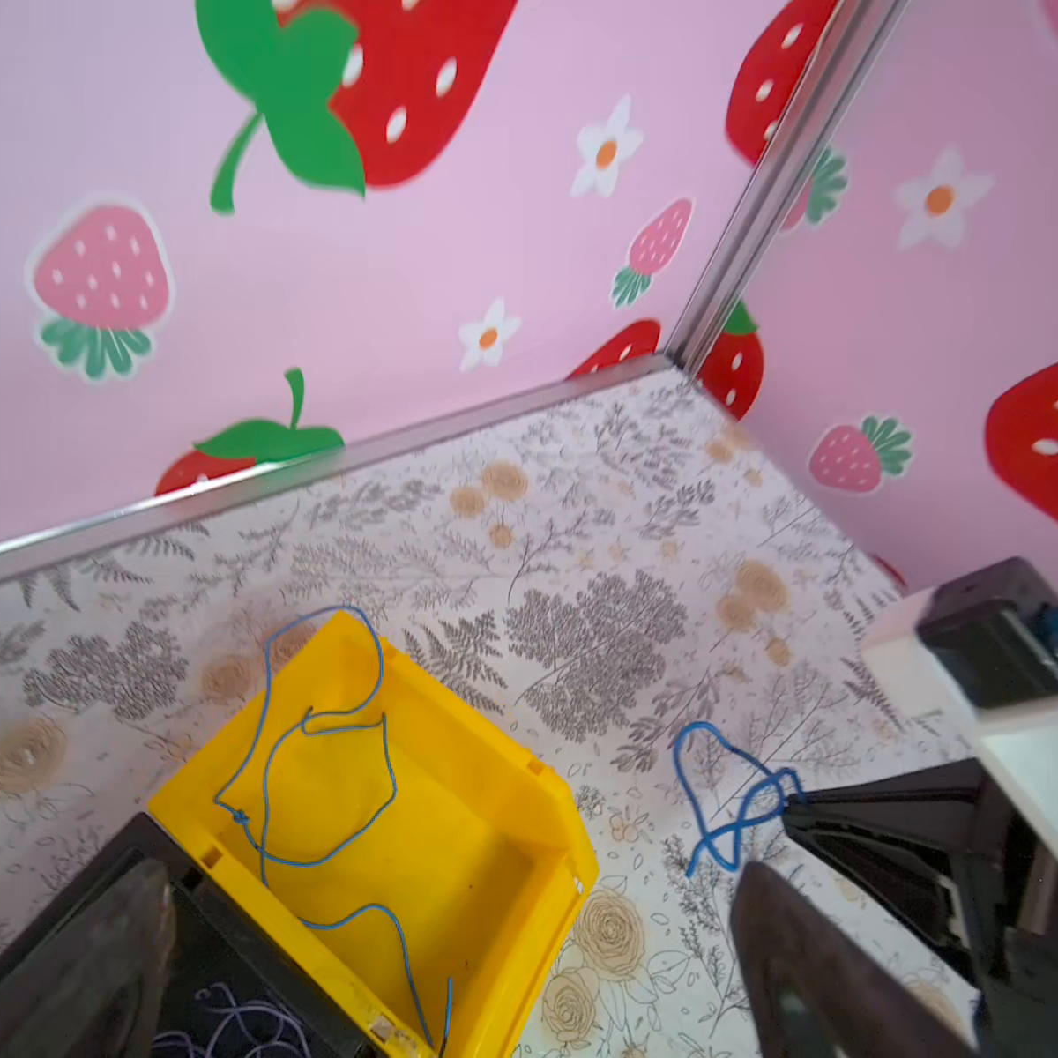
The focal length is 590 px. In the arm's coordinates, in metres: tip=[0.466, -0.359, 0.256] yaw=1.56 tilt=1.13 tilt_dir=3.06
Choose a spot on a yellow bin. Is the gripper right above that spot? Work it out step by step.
Yellow bin: pixel (514, 852)
Spot straight below the gripper: (373, 994)
Gap right in the image ≈ 0.073 m
Gap up in the image ≈ 0.061 m
Image right, in the arm's axes = (cos(yaw), sin(yaw)) = (cos(1.56), sin(1.56)) = (0.011, 1.000)
Image up, in the arm's axes = (-sin(yaw), cos(yaw)) = (-1.000, 0.011)
Move = gap right · image right + gap up · image up = 0.073 · (0.011, 1.000) + 0.061 · (-1.000, 0.011) = (-0.060, 0.074) m
New position = tip + move = (0.466, -0.359) + (-0.060, 0.074) = (0.406, -0.285) m
Distance to move = √((-0.060)² + 0.074²) = 0.095 m
Lined up (within 0.02 m)? 0.095 ≥ 0.02, so no
